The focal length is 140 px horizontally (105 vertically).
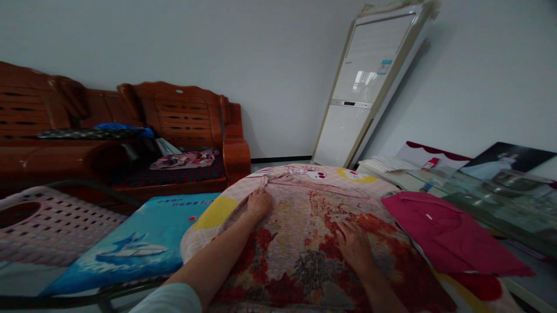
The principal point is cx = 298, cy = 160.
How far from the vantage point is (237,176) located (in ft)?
2.889

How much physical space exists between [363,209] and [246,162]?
0.701 metres

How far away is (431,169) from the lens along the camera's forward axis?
3.587 ft

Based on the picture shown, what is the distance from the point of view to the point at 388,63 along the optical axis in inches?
36.33

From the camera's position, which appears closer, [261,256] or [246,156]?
[261,256]

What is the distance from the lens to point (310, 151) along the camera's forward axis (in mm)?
1737

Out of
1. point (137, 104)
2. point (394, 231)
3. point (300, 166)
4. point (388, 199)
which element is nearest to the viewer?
point (394, 231)

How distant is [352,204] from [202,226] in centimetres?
50.4

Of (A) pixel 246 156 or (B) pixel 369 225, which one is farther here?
(A) pixel 246 156

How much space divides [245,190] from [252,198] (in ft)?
0.356

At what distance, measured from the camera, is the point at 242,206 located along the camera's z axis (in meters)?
0.461

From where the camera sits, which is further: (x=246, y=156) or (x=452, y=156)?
(x=452, y=156)

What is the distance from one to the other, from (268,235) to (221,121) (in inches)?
47.07

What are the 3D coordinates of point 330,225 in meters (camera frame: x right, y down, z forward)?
(0.099, 0.271, 0.429)

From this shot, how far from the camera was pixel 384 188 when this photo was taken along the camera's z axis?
687 millimetres

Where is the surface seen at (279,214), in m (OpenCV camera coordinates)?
(-0.064, 0.237, 0.450)

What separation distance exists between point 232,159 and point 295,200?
526mm

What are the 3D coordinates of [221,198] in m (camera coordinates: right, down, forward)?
(-0.282, 0.181, 0.493)

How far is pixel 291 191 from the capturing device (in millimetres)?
566

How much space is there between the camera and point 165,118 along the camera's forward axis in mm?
1016

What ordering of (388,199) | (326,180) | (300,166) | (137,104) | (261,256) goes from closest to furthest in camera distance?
(261,256) < (388,199) < (326,180) < (300,166) < (137,104)

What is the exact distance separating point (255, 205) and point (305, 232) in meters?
0.179

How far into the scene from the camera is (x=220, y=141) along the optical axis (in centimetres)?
116.3
